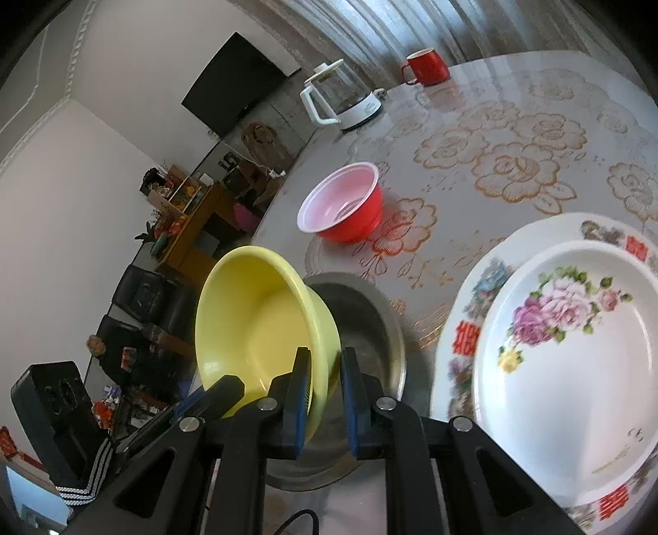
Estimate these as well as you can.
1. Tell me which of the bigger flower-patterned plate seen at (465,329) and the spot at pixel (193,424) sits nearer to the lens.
spot at pixel (193,424)
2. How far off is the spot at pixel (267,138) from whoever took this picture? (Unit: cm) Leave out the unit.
193.3
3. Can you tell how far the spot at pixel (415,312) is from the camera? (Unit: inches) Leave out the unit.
7.9
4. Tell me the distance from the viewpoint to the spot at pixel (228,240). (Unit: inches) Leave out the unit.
121.2
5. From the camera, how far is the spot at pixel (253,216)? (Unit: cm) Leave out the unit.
263.9
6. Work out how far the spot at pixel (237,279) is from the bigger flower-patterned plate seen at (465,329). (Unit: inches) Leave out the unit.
5.7
